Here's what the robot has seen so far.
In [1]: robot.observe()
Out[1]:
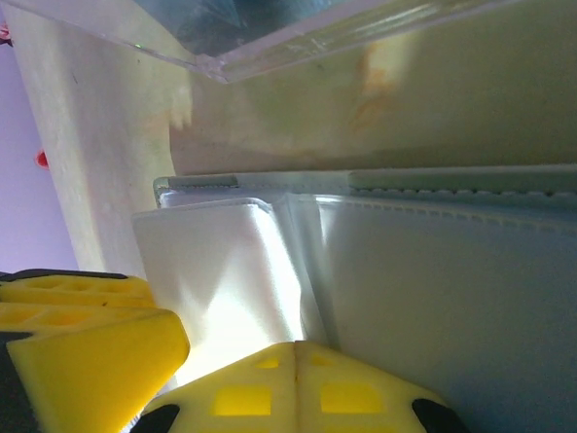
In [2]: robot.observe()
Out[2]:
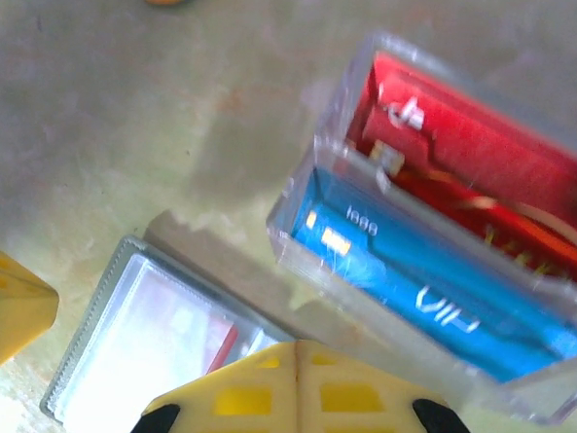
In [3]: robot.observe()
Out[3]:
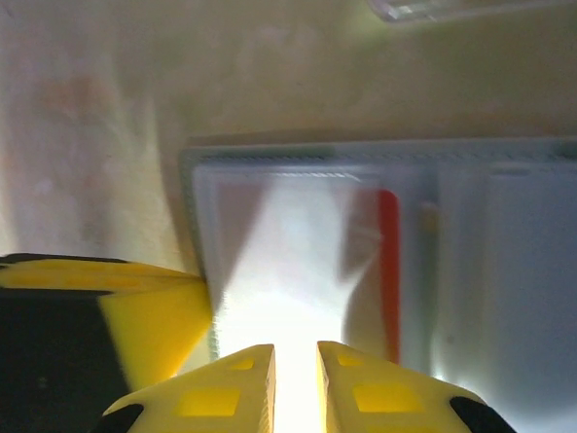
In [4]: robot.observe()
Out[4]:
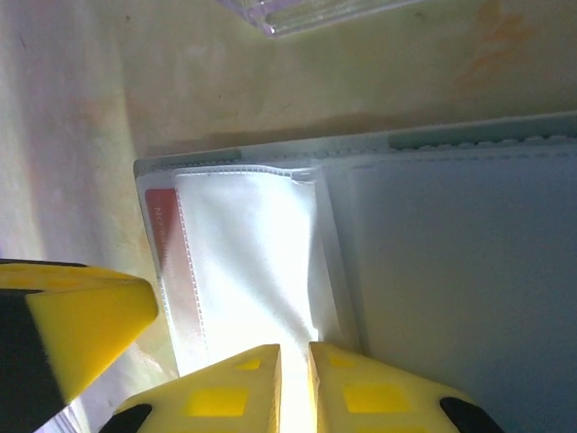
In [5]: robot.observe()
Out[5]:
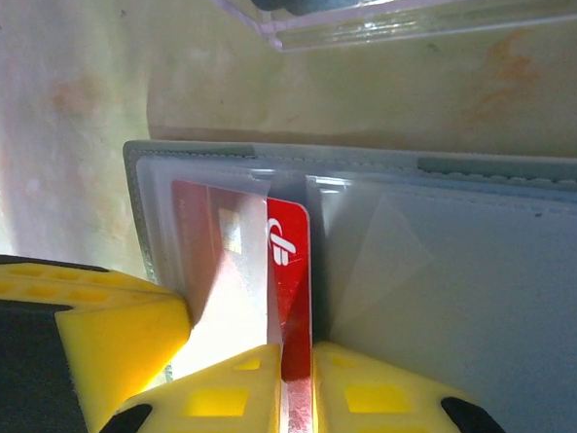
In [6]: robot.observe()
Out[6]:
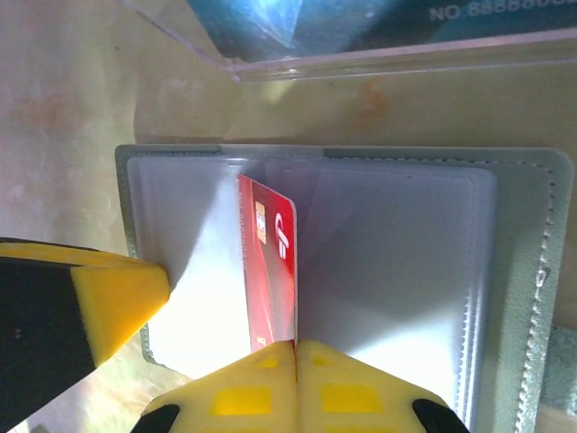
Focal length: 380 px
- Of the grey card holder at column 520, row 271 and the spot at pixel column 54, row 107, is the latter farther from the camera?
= yes
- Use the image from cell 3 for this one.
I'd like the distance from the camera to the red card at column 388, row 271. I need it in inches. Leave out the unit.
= 3.4
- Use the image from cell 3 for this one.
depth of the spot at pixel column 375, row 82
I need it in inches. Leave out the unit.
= 3.2
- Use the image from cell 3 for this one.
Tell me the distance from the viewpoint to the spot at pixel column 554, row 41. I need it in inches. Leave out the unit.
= 2.4
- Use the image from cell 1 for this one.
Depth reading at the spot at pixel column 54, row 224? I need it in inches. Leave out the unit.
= 22.5
